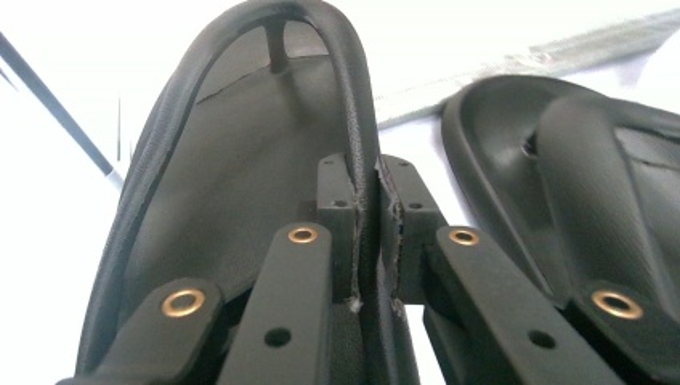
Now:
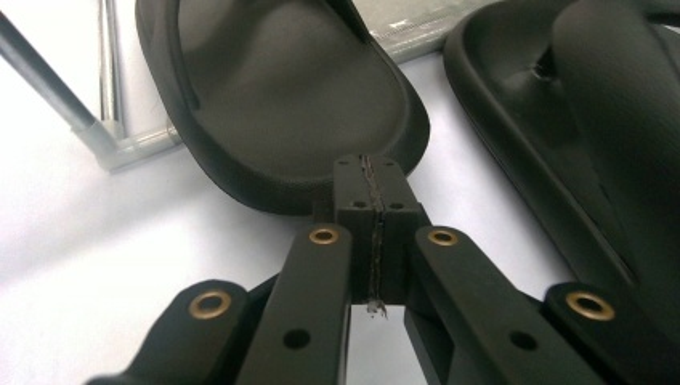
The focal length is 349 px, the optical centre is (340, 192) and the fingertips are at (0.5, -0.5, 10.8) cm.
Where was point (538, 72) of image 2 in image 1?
[526, 150]
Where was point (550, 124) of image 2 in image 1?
[533, 205]
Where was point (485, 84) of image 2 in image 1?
[477, 158]
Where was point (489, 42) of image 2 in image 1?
[485, 114]
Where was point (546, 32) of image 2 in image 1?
[537, 114]
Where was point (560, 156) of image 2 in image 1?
[538, 240]
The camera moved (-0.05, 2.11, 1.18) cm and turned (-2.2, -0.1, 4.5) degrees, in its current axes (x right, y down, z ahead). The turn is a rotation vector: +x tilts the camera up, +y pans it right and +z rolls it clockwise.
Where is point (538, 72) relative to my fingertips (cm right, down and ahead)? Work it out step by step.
Match in image 1: (526, 150)
Lens distortion: small
Corrected for the turn = (526, 150) rotated by (2.2, 0.1, -4.5) degrees = (524, 122)
Shift in y = 122 − 72 = 50 px
Pixels from centre = 122 − 192 = -70 px
Depth = (focal length × move down − pixels from centre × move ahead) / shift = (349 × 2.11 − (-70) × 1.18) / 50 = (736.39 − (-82.6)) / 50 = 818.99 / 50 = 16.4 cm
Right of the camera = (x − centre x) × depth / focal length = (538 − 340) × 16.4 / 349 = 9.3 cm
Down from the camera = (y − centre y) × depth / focal length = (72 − 192) × 16.4 / 349 = -5.6 cm
From the fingertips = (right, down, depth) − fingertips = (9.3, -5.6, 16.4) − (0.5, -0.5, 10.8) = (8.8, -5.1, 5.6) cm
Between the fingers? no
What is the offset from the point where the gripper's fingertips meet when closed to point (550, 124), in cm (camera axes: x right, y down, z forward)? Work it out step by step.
Match in image 1: (533, 205)
Lens distortion: small
Corrected for the turn = (533, 205) rotated by (2.2, 0.1, -4.5) degrees = (534, 176)
Shift in y = 176 − 124 = 52 px
Pixels from centre = 176 − 192 = -16 px
Depth = (focal length × move down − pixels from centre × move ahead) / shift = (349 × 2.11 − (-16) × 1.18) / 52 = (736.39 − (-18.88)) / 52 = 755.27 / 52 = 14.5 cm
Right of the camera = (x − centre x) × depth / focal length = (550 − 340) × 14.5 / 349 = 8.7 cm
Down from the camera = (y − centre y) × depth / focal length = (124 − 192) × 14.5 / 349 = -2.8 cm
From the fingertips = (right, down, depth) − fingertips = (8.7, -2.8, 14.5) − (0.5, -0.5, 10.8) = (8.2, -2.3, 3.7) cm
Between the fingers? no
